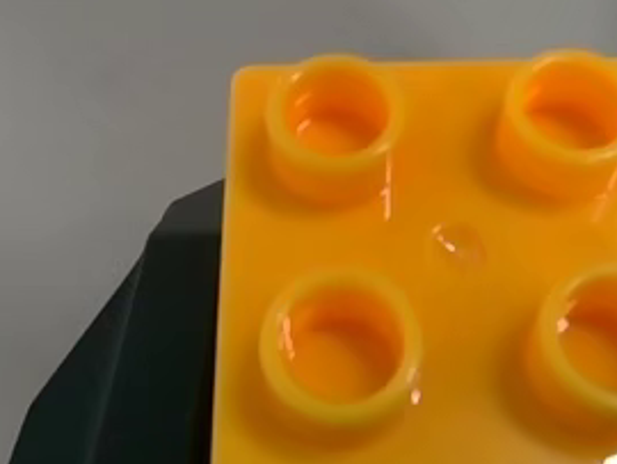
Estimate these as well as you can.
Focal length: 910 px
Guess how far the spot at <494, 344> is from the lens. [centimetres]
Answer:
6.3 centimeters
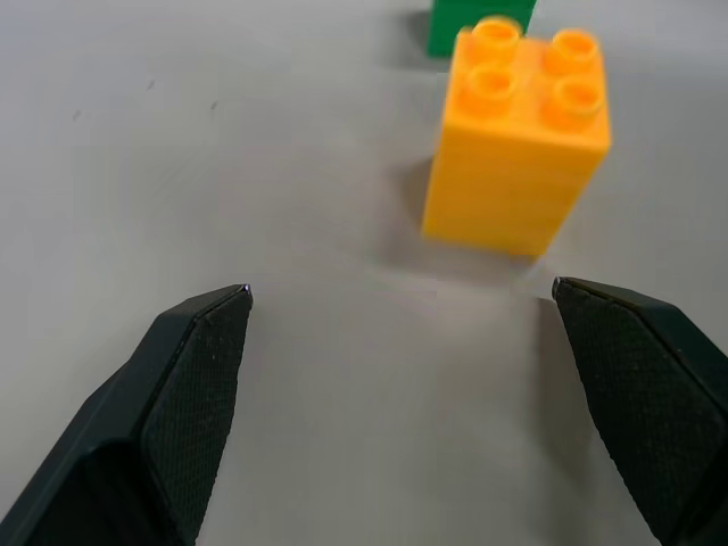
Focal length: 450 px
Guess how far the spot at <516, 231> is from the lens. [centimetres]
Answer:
10.3 centimeters
